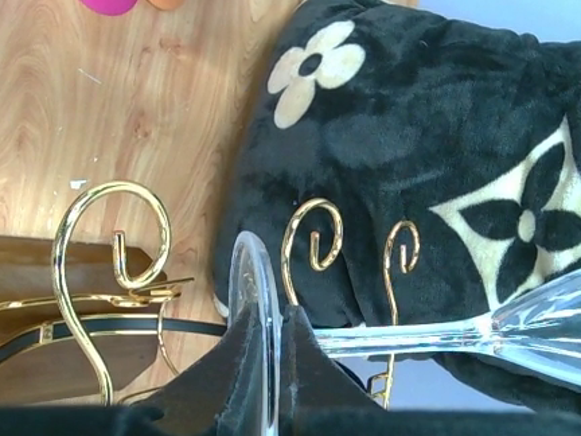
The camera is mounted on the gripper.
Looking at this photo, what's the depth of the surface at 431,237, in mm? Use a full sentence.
The camera is separated from the surface at 431,237 by 427 mm.
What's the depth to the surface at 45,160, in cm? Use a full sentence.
The distance between the lens and the surface at 45,160 is 43.9 cm.
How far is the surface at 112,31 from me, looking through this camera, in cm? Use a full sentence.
From where the picture was taken, the surface at 112,31 is about 47.7 cm away.
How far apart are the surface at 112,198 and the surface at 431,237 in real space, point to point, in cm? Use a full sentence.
The 3D distance between the surface at 112,198 and the surface at 431,237 comes to 28.8 cm.
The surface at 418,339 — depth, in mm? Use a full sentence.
Looking through the camera, the surface at 418,339 is about 167 mm away.
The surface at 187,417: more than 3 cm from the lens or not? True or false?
True.
